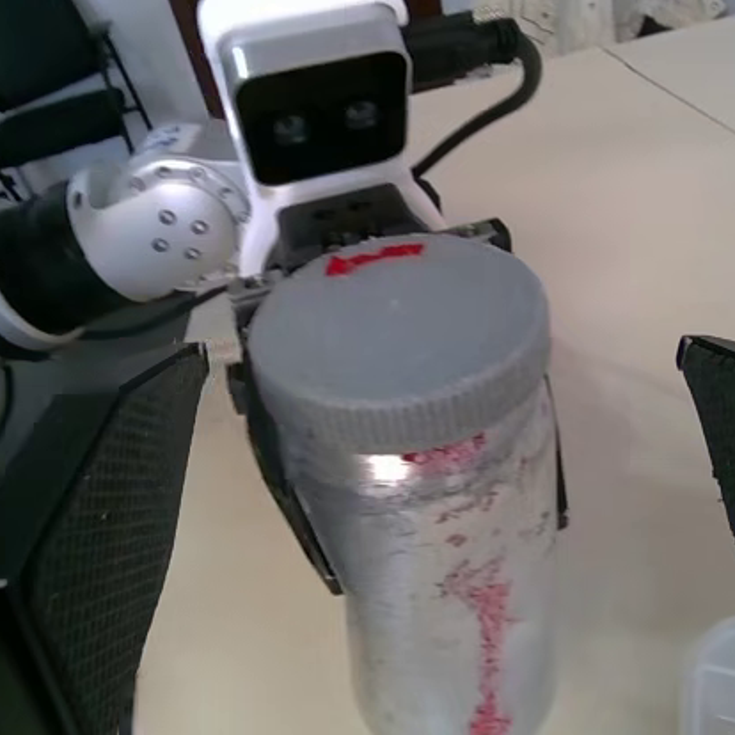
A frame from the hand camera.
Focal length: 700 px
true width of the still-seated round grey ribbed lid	4.6 cm.
